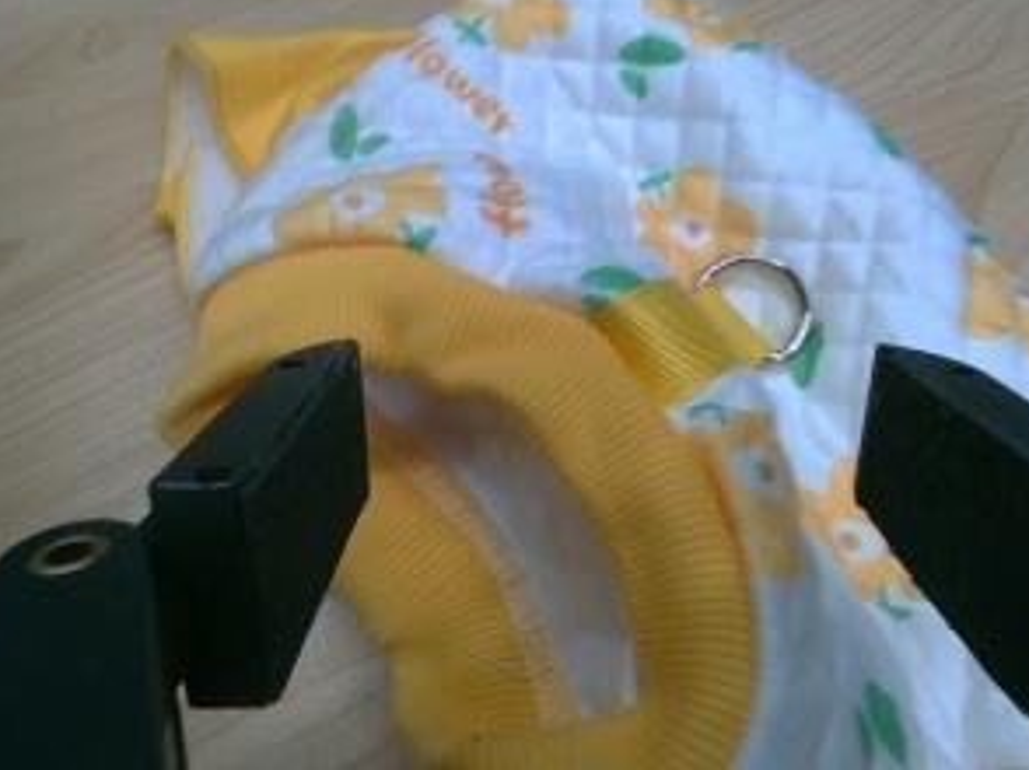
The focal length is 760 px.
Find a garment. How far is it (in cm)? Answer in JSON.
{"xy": [463, 187], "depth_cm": 13.5}
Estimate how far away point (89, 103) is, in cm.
19.8
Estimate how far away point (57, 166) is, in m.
0.188
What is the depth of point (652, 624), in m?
0.105
